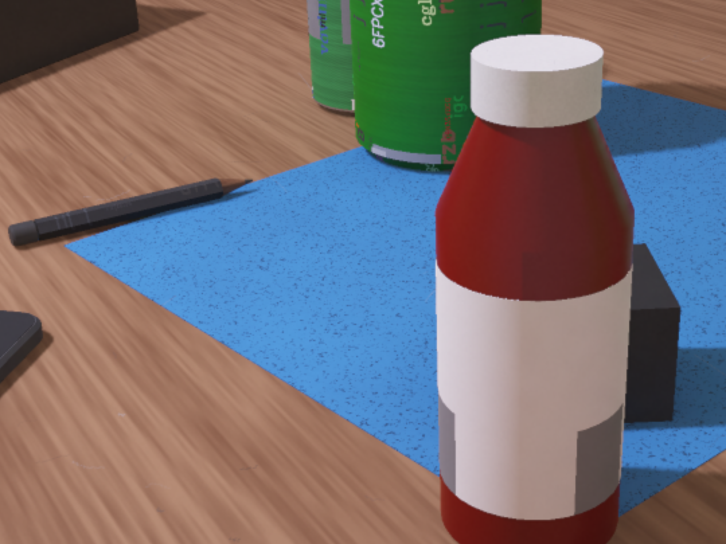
Q1. What's the range from the camera to the spot at 467,184? (in m)
A1. ~0.299m

Q2. Depth to the bottle @ 533,310, please. (in m)
A2. ~0.297m

Q3. Using depth, how far is the bottle @ 533,310 from the pencil @ 121,210? (in m)
A3. ~0.284m

Q4. Can you measure the spot at 643,199 to the spot at 467,184? (in m)
A4. ~0.263m

Q5. Range to the spot at 613,465? (in m)
A5. ~0.328m

Q6. Camera distance of the pencil @ 121,210? (in m)
A6. ~0.541m

Q7. The spot at 452,139 is how far from the camera? (in m)
A7. ~0.570m

